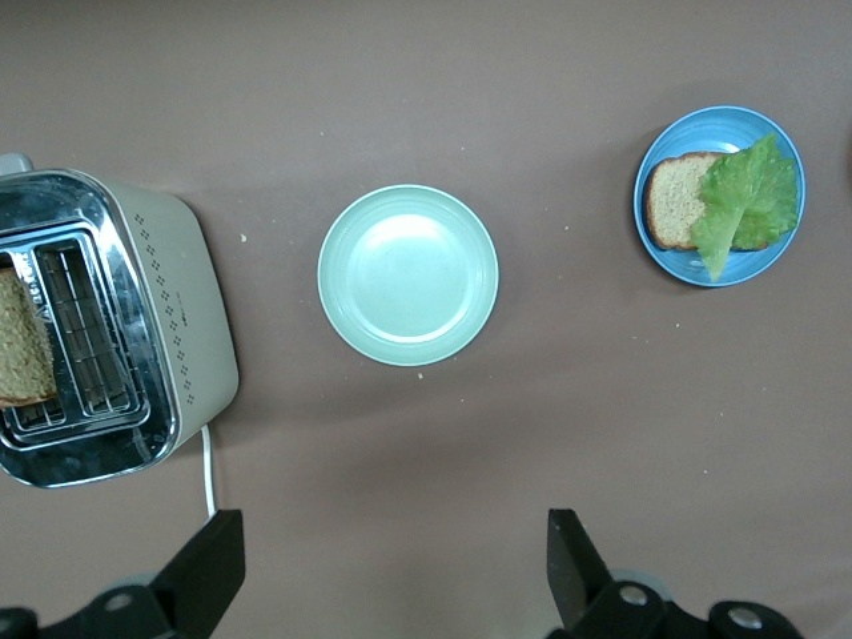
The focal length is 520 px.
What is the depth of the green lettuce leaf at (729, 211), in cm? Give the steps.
True size: about 13.9 cm
Edges: (692, 236), (793, 170)
Apparent size = sqrt((793 - 692)^2 + (236 - 170)^2) = 121 px
Depth = focal length * true size / apparent size = 520 * 13.9 / 121 = 59.7 cm
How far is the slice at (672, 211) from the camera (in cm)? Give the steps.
True size: about 10.7 cm
Edges: (663, 248), (688, 154)
Apparent size = sqrt((688 - 663)^2 + (248 - 154)^2) = 97 px
Depth = focal length * true size / apparent size = 520 * 10.7 / 97 = 57.4 cm
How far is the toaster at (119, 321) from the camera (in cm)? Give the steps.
True size: about 23.7 cm
Edges: (119, 184), (119, 474)
Apparent size = 474 - 184 = 290 px
Depth = focal length * true size / apparent size = 520 * 23.7 / 290 = 42.5 cm
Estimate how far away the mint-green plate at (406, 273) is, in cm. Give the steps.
True size: about 19.8 cm
Edges: (408, 185), (408, 365)
Apparent size = 365 - 185 = 180 px
Depth = focal length * true size / apparent size = 520 * 19.8 / 180 = 57.2 cm
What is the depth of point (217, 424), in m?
0.601
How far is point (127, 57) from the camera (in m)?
0.542
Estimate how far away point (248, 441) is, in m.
0.606
